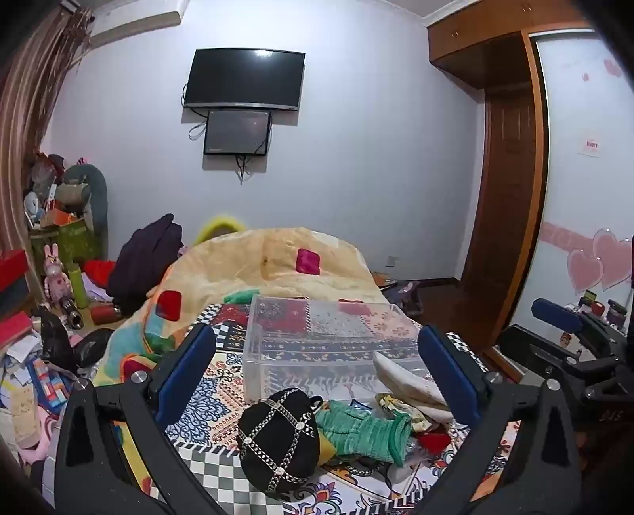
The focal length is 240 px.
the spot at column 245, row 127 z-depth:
127.3 centimeters
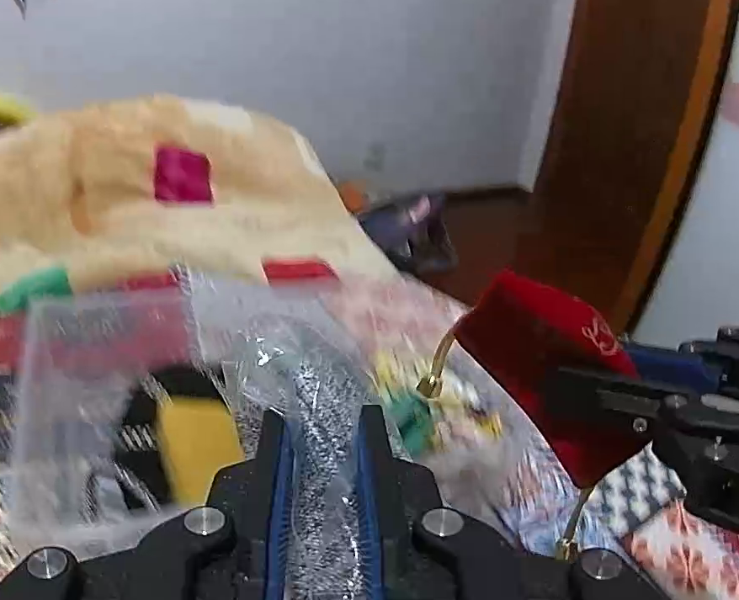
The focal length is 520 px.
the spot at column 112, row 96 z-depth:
125.6 centimeters
